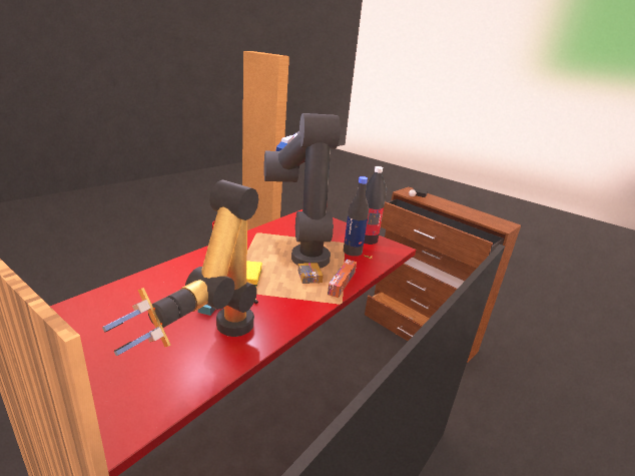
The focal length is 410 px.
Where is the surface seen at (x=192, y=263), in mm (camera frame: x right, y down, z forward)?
(-433, 87, 1419)

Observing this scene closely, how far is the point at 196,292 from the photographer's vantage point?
901 mm

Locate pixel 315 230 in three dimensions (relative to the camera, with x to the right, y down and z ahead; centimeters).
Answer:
(-0.5, -2.4, 140.5)

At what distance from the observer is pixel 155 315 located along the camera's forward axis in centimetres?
83.4

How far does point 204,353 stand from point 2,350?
43.7 centimetres

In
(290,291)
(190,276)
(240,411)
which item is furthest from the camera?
(240,411)

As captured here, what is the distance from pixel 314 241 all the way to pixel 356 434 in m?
0.744

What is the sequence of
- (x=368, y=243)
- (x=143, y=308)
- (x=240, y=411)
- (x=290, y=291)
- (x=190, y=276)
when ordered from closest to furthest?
1. (x=143, y=308)
2. (x=190, y=276)
3. (x=290, y=291)
4. (x=368, y=243)
5. (x=240, y=411)

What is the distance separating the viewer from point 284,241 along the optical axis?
64.33 inches

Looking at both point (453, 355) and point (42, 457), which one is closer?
point (42, 457)

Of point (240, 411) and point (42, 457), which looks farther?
point (240, 411)

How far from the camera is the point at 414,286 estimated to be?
7.402 ft

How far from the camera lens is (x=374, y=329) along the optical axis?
254.0cm

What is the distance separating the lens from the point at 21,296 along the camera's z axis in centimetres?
66.2

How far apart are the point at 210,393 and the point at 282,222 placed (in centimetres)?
96.5

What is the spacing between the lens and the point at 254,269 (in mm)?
1367

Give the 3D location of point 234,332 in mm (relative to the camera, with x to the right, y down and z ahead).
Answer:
(-220, 250, 1088)

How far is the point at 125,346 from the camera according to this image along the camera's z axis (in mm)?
772

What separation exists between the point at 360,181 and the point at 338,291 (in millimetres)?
417

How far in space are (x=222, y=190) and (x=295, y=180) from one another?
1.892 ft

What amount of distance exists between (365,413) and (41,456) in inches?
32.83

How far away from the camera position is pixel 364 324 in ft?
8.453
